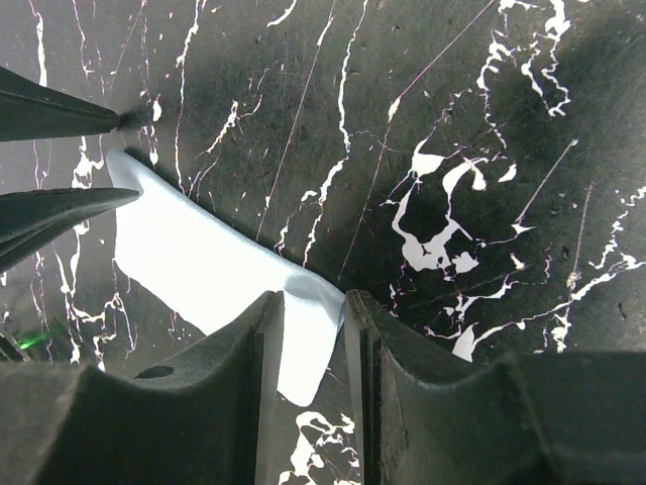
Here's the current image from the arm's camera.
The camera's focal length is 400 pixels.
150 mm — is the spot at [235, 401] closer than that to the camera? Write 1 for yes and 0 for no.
1
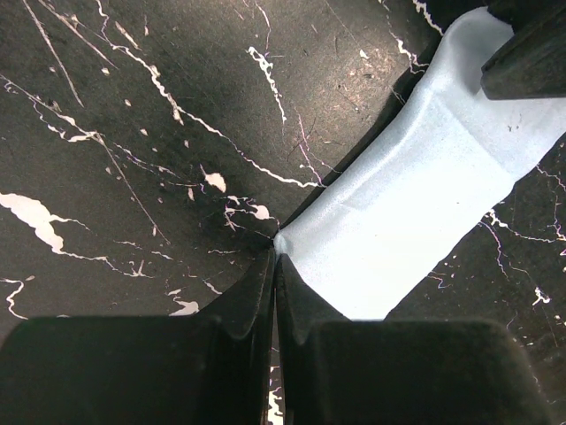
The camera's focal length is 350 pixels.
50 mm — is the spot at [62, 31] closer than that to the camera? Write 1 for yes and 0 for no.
0
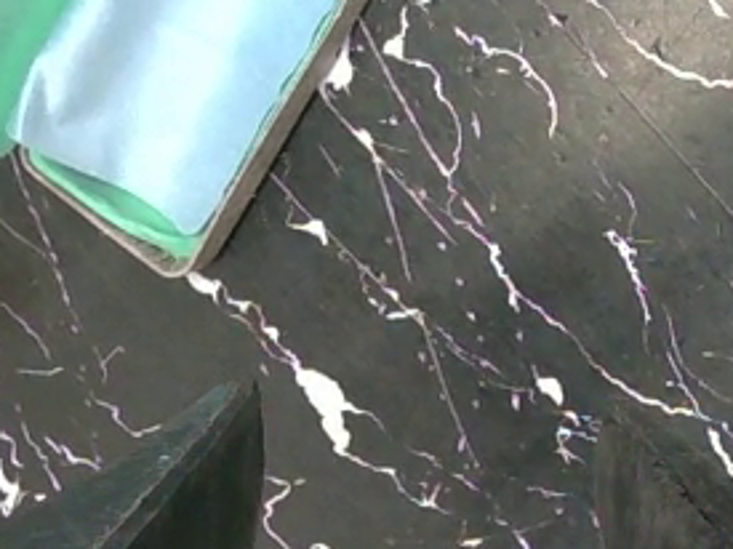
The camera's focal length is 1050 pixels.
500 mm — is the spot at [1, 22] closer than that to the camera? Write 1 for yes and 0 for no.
1
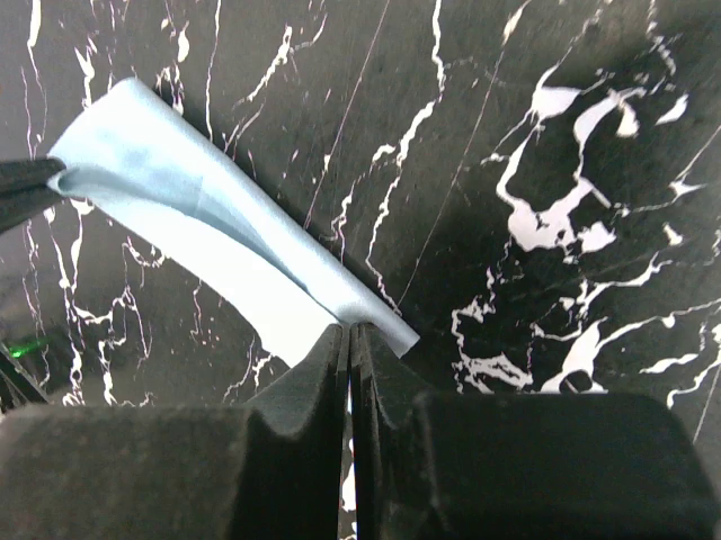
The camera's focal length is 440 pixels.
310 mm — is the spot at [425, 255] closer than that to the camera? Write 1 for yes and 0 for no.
1
